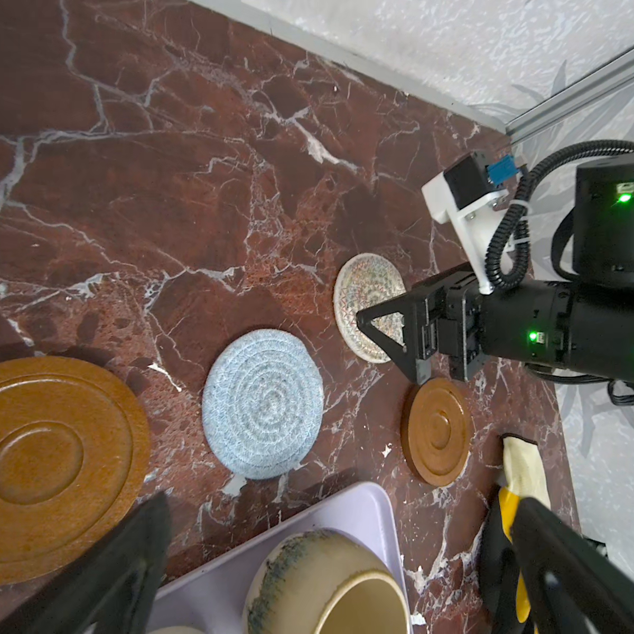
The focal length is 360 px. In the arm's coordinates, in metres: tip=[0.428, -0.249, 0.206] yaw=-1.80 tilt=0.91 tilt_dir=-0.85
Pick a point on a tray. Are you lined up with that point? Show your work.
Tray: at (199, 602)
Where the gripper would land if lowered straight down: (168, 452)
Gap right in the image ≈ 0.030 m
Gap up in the image ≈ -0.092 m
Image right, in the arm's axes = (cos(yaw), sin(yaw)) = (cos(-1.80), sin(-1.80)) = (-0.227, -0.974)
Image up, in the arm's axes = (-sin(yaw), cos(yaw)) = (0.974, -0.227)
Move = gap right · image right + gap up · image up = 0.030 · (-0.227, -0.974) + (-0.092) · (0.974, -0.227) = (-0.096, -0.008) m
New position = tip + move = (0.428, -0.249) + (-0.096, -0.008) = (0.332, -0.257) m
Distance to move = √((-0.096)² + (-0.008)²) = 0.096 m
Lined up (within 0.02 m)? 0.096 ≥ 0.02, so no
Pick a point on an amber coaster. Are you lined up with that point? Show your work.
Amber coaster: at (439, 423)
Where the gripper would land if lowered straight down: (168, 452)
Gap right in the image ≈ 0.283 m
Gap up in the image ≈ 0.009 m
Image right, in the arm's axes = (cos(yaw), sin(yaw)) = (cos(-1.80), sin(-1.80)) = (-0.227, -0.974)
Image up, in the arm's axes = (-sin(yaw), cos(yaw)) = (0.974, -0.227)
Move = gap right · image right + gap up · image up = 0.283 · (-0.227, -0.974) + 0.009 · (0.974, -0.227) = (-0.055, -0.278) m
New position = tip + move = (0.428, -0.249) + (-0.055, -0.278) = (0.373, -0.527) m
Distance to move = √((-0.055)² + (-0.278)²) = 0.283 m
Lined up (within 0.02 m)? 0.283 ≥ 0.02, so no
